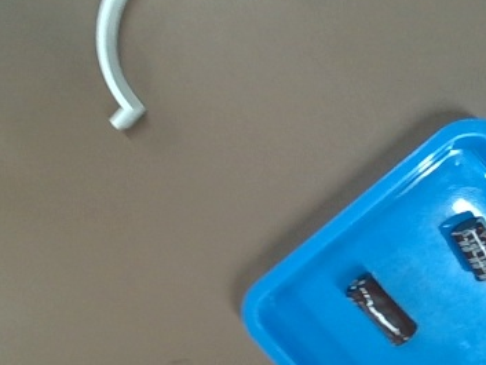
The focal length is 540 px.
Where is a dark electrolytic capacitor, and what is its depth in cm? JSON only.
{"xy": [366, 291], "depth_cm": 44.8}
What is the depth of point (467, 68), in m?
0.427
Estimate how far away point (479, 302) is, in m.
0.459
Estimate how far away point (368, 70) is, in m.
0.439
